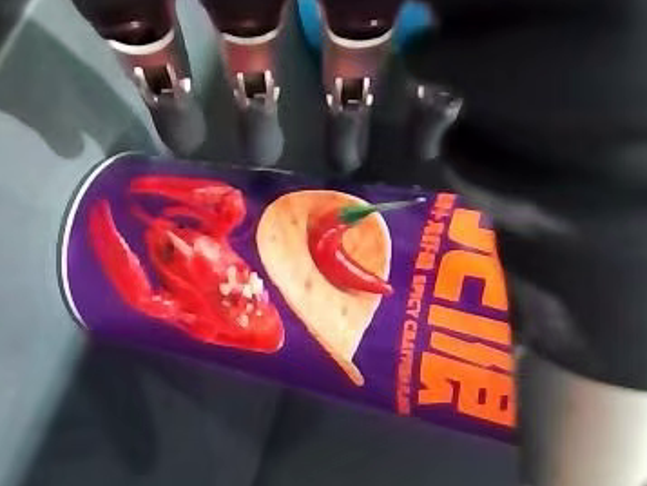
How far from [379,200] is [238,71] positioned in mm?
50

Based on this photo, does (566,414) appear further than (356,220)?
No

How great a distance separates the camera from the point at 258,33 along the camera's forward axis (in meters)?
0.135

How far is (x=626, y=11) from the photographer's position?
0.047 m

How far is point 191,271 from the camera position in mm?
158

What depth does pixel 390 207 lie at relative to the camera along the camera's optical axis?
144 mm

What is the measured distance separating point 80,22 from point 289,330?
0.373 feet

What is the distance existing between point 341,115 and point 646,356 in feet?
0.393

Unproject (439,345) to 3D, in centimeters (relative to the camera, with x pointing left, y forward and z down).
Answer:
(-2.8, 13.2, 2.5)

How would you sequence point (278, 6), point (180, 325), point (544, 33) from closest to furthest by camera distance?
point (544, 33) < point (278, 6) < point (180, 325)

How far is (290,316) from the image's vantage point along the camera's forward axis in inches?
5.74

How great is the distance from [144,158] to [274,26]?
7.0cm

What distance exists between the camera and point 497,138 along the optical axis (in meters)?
0.061

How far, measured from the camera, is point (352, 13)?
0.410 feet

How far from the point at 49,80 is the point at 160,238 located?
0.056m

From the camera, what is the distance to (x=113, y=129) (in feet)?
0.622

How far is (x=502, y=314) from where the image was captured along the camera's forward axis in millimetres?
128

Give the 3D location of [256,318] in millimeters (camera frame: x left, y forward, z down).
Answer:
(18, 150, 21)

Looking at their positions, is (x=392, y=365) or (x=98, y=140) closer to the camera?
(x=392, y=365)

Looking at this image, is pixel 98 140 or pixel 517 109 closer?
pixel 517 109

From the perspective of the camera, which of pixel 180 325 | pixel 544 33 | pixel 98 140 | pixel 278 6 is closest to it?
pixel 544 33

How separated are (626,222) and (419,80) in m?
0.029

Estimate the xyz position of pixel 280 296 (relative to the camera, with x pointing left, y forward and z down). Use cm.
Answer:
(1.2, 14.7, 1.5)
